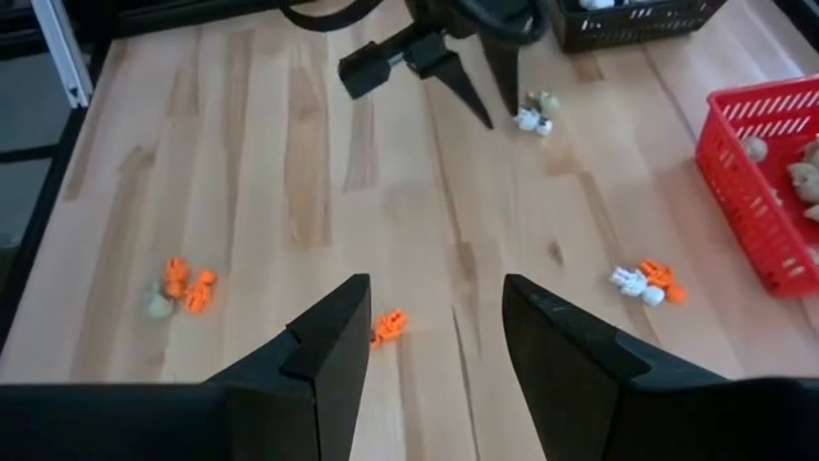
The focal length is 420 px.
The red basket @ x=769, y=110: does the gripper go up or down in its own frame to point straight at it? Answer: up
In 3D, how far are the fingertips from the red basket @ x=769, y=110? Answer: 34.3 centimeters
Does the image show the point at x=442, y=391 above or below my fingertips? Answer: below
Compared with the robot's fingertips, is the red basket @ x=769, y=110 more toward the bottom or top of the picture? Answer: top
